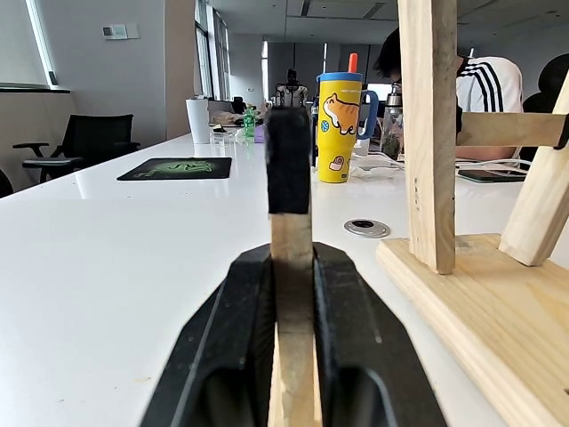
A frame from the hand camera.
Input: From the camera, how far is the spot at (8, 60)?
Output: 169.6 cm.
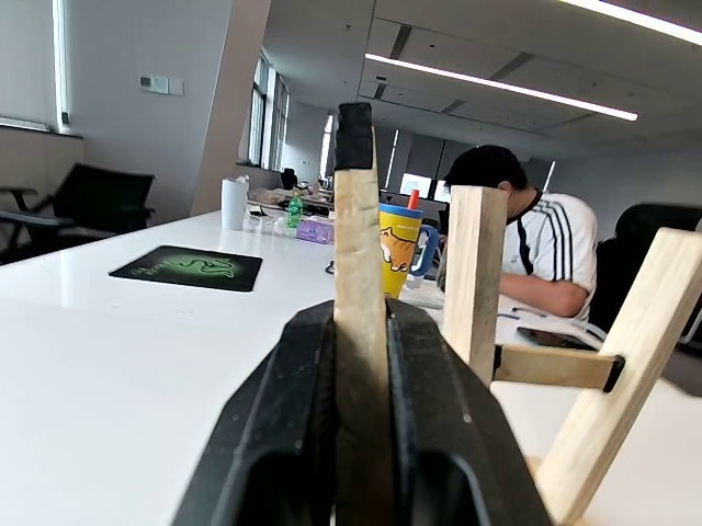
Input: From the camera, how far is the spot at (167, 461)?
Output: 25.6 cm.
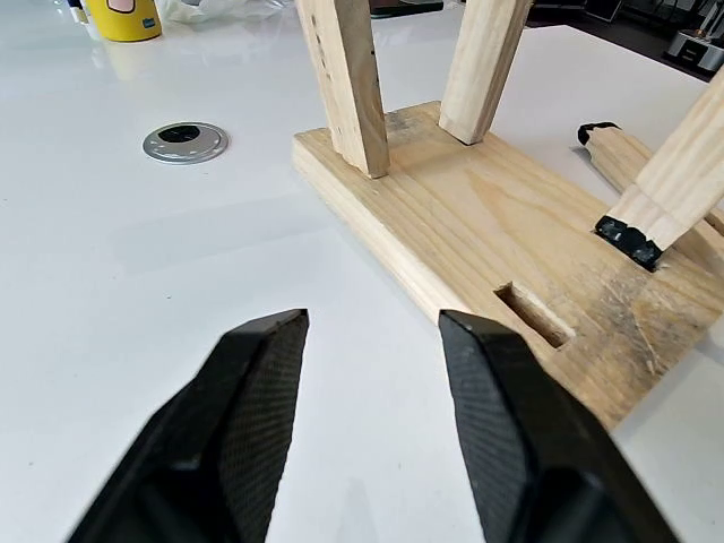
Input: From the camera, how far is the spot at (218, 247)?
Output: 19.6 cm.
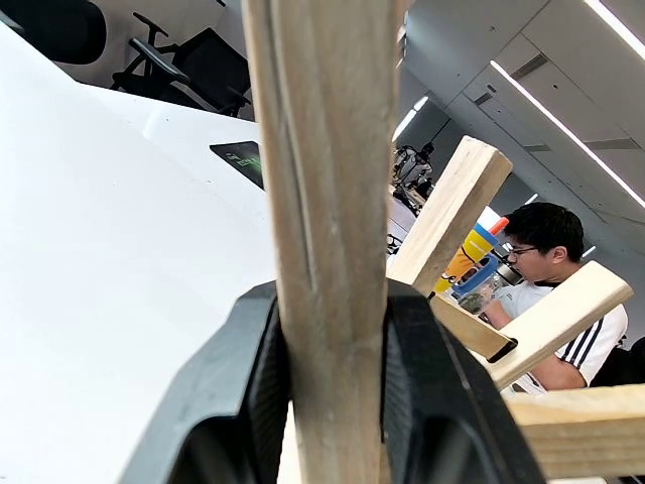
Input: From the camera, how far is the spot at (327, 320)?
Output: 6.6 cm.
